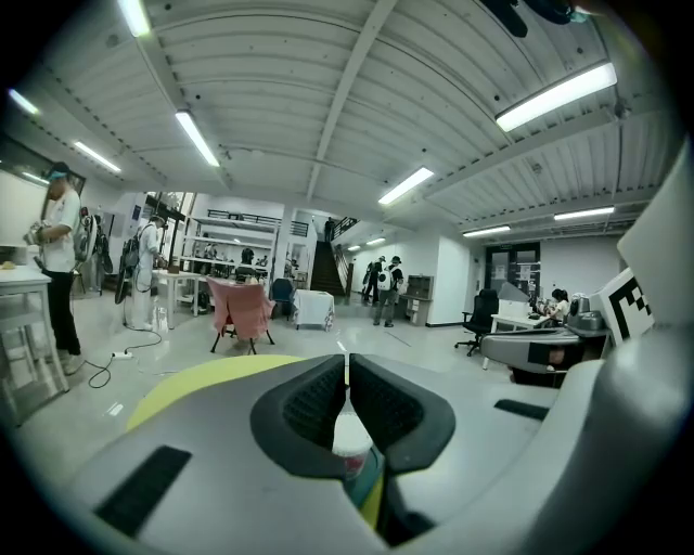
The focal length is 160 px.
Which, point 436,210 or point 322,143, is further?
point 436,210

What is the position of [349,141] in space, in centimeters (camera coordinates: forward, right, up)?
(202.2, 4.1, 197.7)

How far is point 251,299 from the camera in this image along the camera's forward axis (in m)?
1.50

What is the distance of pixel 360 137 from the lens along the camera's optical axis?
191.5cm

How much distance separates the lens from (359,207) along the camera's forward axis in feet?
14.45

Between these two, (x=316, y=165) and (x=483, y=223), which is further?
(x=483, y=223)

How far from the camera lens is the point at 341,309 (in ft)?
14.77

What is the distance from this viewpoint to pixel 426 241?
14.895 feet

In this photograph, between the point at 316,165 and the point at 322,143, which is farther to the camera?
the point at 316,165

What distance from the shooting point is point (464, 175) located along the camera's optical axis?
2104 millimetres

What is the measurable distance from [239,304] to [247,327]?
27.8 cm

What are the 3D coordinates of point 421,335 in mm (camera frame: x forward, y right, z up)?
(3376, 1651, -1318)

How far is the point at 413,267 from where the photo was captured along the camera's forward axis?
16.027 ft

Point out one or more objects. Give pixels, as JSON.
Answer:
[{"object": "white-lidded cup", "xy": [351, 433]}]

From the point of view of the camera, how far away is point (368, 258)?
6.00m

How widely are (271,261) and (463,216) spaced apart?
484.4 centimetres

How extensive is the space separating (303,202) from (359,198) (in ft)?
4.68

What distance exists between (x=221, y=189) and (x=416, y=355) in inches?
214.19
